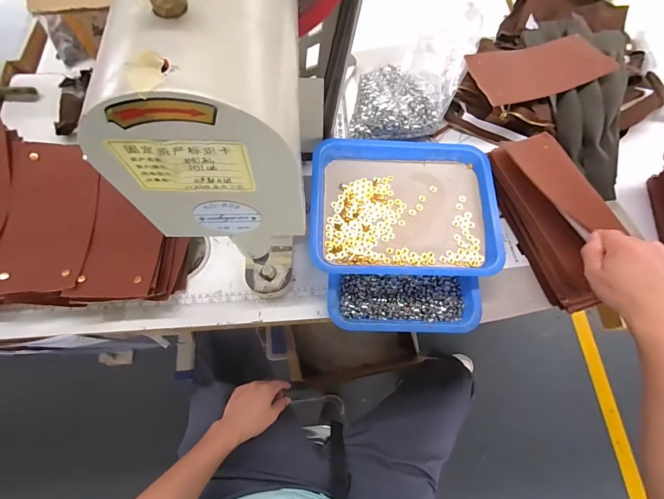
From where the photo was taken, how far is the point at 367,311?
19.08 inches

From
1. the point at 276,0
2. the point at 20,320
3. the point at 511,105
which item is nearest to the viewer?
the point at 276,0

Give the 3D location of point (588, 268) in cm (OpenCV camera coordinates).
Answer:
(32.2, 2.5, 41.6)

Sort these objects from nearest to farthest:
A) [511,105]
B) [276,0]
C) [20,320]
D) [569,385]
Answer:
[276,0] < [20,320] < [511,105] < [569,385]

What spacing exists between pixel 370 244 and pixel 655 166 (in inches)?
21.12

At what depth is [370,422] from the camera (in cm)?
65.0

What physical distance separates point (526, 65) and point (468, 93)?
0.317ft

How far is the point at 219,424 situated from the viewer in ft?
1.683

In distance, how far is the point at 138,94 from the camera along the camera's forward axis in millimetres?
146

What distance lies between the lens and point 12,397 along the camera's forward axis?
1246mm

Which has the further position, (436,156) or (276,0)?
(436,156)

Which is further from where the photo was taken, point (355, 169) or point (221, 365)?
point (221, 365)

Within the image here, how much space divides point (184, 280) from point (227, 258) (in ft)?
0.240

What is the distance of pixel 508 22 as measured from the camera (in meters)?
0.671

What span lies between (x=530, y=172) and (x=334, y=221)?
0.307 m

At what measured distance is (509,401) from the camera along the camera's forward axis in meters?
1.120

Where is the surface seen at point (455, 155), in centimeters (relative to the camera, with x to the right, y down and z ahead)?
(19.9, -15.1, 53.5)

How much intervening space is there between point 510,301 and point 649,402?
0.689ft

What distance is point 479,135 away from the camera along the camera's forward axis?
0.605 metres

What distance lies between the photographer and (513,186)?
1.711 feet

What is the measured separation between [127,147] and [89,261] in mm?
367

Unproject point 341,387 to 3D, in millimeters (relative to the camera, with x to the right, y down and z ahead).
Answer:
(32, 475, 1100)

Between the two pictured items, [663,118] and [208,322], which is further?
[663,118]
